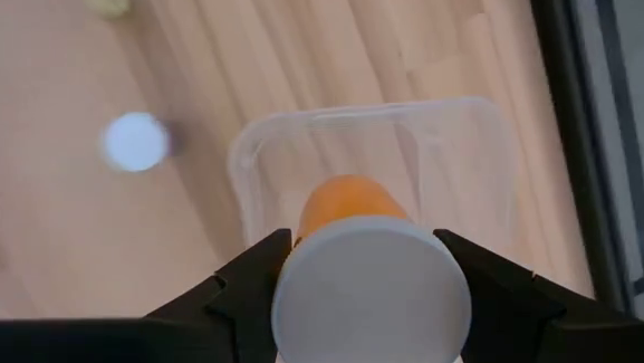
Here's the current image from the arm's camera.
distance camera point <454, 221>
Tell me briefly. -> Roughly 0.273 meters.
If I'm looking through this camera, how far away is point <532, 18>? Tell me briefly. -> Maybe 0.259 meters.
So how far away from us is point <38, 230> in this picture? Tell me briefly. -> 0.220 meters or so.
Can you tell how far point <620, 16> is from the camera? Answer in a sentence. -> It's roughly 0.268 meters from the lens.
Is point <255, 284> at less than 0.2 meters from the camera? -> yes
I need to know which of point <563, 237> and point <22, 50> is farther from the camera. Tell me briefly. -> Point <563, 237>, I'd say.
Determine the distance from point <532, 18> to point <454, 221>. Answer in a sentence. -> It's about 0.161 meters.
